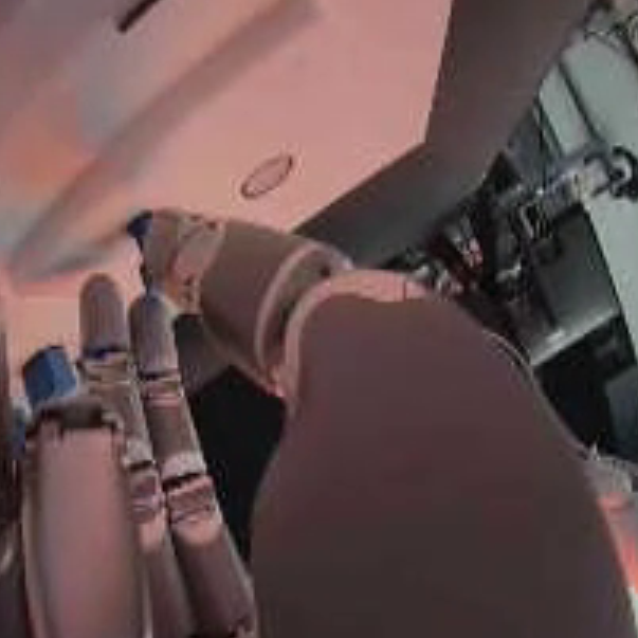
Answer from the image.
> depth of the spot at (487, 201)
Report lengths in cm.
I'd estimate 57.5 cm.
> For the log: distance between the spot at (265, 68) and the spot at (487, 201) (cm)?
It's about 52.8 cm.
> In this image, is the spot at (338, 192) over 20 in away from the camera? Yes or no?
no
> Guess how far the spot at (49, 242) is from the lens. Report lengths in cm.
The camera is 11.5 cm from the spot at (49, 242).
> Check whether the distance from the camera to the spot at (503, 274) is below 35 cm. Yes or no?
no
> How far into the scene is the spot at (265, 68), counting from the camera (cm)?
The camera is 11.5 cm from the spot at (265, 68).
